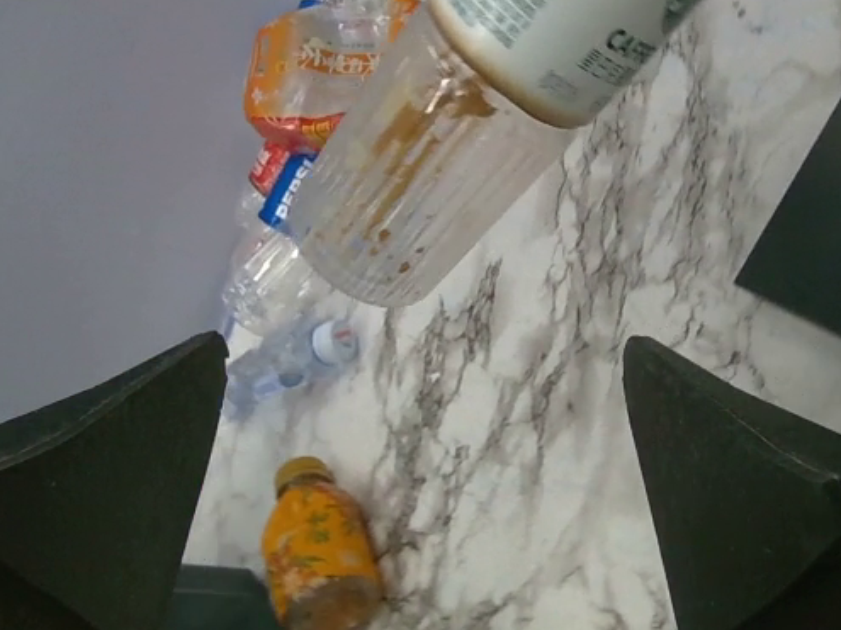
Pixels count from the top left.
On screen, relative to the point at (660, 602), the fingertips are higher.
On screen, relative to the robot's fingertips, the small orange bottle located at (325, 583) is lower.
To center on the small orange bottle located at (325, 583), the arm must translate left.
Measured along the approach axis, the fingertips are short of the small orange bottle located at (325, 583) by 2.8 centimetres.
